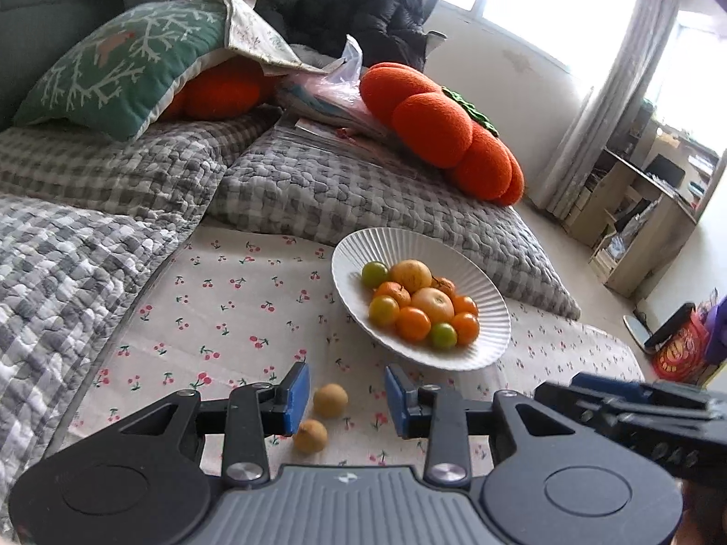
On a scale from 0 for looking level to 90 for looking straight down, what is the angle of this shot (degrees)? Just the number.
37
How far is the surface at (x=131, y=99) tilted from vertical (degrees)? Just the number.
36
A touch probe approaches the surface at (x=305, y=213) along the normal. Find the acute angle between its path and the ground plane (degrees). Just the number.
23
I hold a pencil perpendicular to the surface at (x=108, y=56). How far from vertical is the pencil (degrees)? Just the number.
44
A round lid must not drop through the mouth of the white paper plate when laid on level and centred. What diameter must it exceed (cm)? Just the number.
19.4
